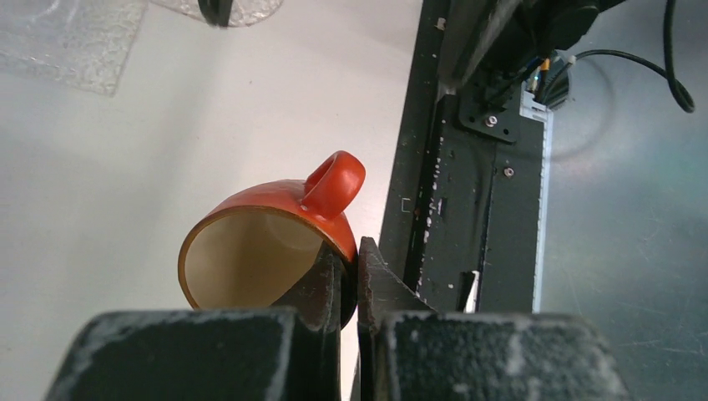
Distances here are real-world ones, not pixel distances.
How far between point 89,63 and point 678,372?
0.615 metres

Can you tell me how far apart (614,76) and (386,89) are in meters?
0.302

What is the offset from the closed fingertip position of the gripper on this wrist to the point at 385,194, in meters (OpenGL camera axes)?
(0.028, 0.024, -0.169)

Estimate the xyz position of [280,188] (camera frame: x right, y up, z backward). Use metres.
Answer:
(-0.027, 0.005, -0.130)

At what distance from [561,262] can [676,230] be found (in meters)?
0.176

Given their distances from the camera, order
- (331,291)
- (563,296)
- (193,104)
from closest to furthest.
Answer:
(331,291), (193,104), (563,296)

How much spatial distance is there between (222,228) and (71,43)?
0.806 ft

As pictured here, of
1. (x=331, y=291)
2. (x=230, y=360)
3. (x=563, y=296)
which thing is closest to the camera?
(x=230, y=360)

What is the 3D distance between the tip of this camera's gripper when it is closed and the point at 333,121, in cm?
19.2

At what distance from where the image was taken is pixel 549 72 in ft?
1.308

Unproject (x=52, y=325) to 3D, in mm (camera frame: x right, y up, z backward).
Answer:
(-200, -81, -234)

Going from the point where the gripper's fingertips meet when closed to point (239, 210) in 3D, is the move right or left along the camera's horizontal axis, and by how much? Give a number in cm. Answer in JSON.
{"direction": "left", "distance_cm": 3.5}

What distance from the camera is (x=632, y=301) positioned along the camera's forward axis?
0.371m

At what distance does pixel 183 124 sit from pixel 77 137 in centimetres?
7.2

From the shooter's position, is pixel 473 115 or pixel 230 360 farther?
pixel 473 115

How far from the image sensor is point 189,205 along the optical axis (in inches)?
10.68

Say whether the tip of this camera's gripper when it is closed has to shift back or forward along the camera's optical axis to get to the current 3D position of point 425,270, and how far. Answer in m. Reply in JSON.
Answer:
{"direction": "forward", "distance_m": 0.165}

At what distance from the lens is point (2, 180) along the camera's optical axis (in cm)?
24.1

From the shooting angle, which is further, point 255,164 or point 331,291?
point 255,164

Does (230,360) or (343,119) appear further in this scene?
(343,119)

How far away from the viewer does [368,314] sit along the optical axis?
0.072m

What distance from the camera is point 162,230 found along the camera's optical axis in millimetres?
263

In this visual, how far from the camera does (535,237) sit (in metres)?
0.350

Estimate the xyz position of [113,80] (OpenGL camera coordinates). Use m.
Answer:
(-0.185, 0.093, -0.272)

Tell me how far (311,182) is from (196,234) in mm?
42

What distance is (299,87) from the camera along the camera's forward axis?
0.315 m

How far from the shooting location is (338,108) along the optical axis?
322mm
